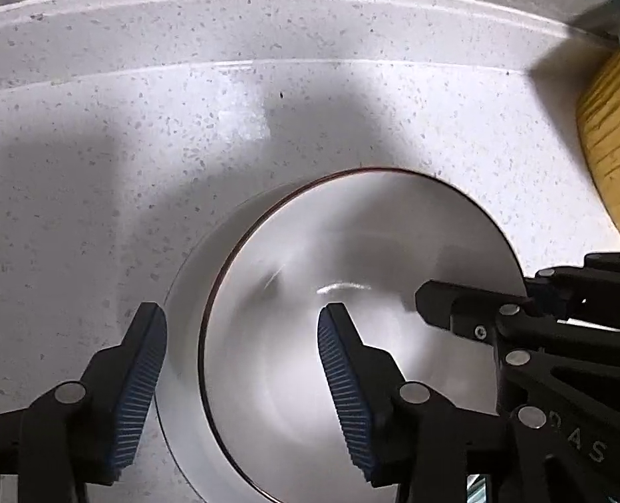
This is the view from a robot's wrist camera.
A string stretched from point (x=3, y=436) to point (x=513, y=448) would measure 4.1in.
Of point (x=390, y=32) and point (x=3, y=436), the camera is farther from point (x=390, y=32).
Of the two, point (x=30, y=276) and point (x=259, y=76), the one nearest the camera is point (x=30, y=276).
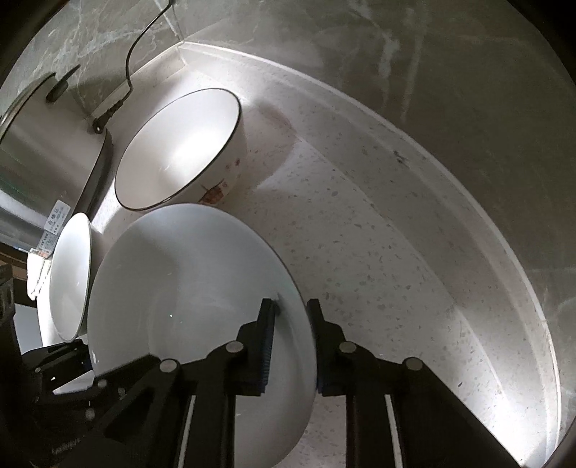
A string stretched from point (x=416, y=177) to point (x=182, y=176) would measure 7.5in.
Of point (x=427, y=306) and point (x=182, y=176), the camera is farther from point (x=182, y=176).
Of the two, point (x=450, y=255) and point (x=307, y=284), the one nearest the camera is point (x=450, y=255).
